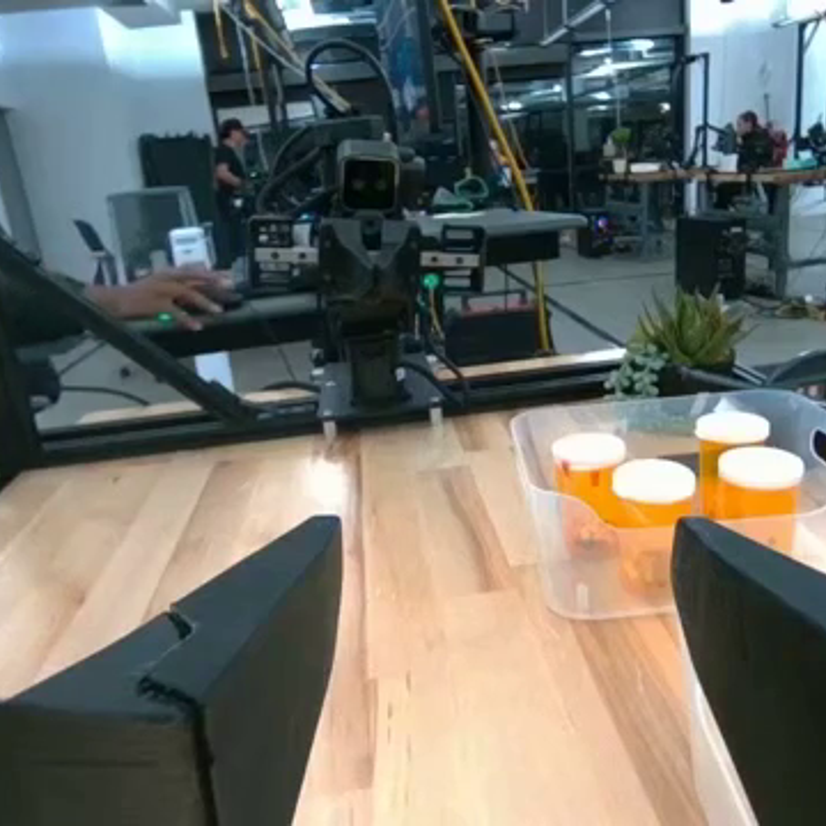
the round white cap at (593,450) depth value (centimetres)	46.4
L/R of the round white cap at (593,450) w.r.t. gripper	right
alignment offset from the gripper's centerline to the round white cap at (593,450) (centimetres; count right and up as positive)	(7.7, -12.6)
